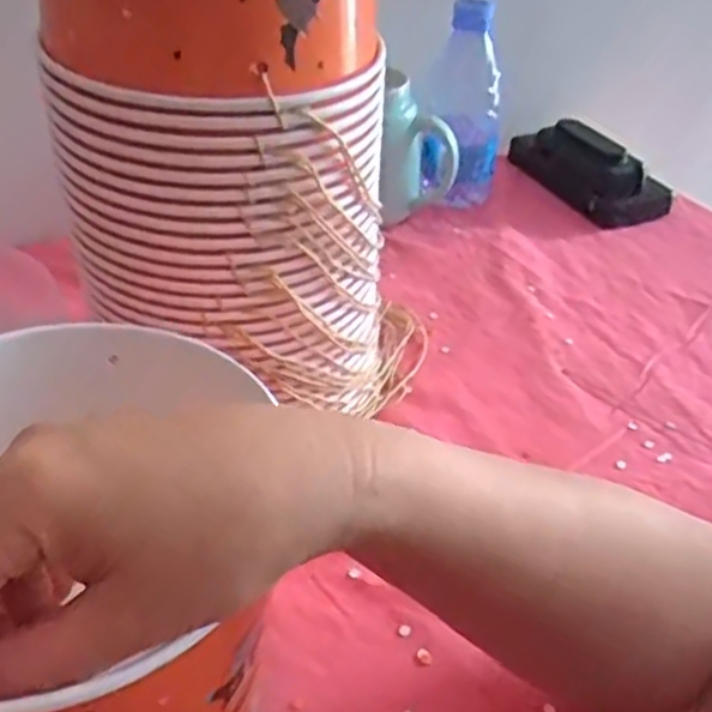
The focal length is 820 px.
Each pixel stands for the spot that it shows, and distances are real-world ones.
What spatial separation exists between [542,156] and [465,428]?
0.365m

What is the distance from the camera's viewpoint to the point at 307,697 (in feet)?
1.163

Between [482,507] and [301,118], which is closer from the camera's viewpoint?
[482,507]

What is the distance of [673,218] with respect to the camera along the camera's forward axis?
2.381ft

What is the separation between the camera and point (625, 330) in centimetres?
58.5

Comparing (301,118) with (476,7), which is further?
(476,7)

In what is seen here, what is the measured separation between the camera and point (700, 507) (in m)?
0.447

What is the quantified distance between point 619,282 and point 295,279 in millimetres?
337

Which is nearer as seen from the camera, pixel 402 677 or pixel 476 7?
pixel 402 677

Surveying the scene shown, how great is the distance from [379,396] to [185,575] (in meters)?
0.303

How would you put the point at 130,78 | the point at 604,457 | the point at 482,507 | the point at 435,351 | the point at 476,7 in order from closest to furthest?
the point at 482,507 < the point at 130,78 < the point at 604,457 < the point at 435,351 < the point at 476,7

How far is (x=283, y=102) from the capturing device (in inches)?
13.19

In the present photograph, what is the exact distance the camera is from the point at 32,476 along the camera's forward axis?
7.85 inches

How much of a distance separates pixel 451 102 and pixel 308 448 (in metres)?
0.548

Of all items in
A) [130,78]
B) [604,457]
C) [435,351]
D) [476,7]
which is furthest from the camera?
[476,7]

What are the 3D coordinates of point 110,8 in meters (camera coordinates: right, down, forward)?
(-0.095, -0.135, 0.321)

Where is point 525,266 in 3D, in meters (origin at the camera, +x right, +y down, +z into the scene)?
(0.131, -0.069, 0.637)

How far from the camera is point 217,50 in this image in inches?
12.65

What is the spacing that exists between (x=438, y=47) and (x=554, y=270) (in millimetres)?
208

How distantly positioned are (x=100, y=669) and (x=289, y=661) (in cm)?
16.8

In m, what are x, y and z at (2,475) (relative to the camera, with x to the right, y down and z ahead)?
(-0.085, 0.029, 0.198)

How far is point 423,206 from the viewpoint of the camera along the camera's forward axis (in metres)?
0.711

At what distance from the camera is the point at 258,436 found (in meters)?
0.218
